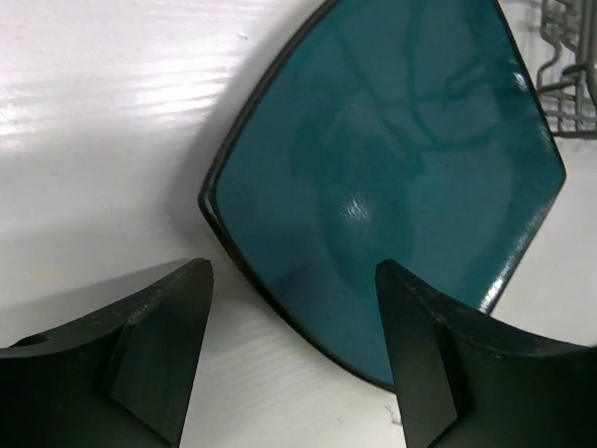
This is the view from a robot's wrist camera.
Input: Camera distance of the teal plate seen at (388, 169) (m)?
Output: 0.168 meters
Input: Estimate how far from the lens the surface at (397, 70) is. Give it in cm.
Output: 16.4 centimeters
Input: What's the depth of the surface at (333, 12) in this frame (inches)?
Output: 5.7 inches
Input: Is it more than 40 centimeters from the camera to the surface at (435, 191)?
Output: no
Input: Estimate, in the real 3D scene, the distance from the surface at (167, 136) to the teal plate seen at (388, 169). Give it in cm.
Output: 8.9 centimeters
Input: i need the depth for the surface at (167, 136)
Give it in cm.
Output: 14.0 centimeters
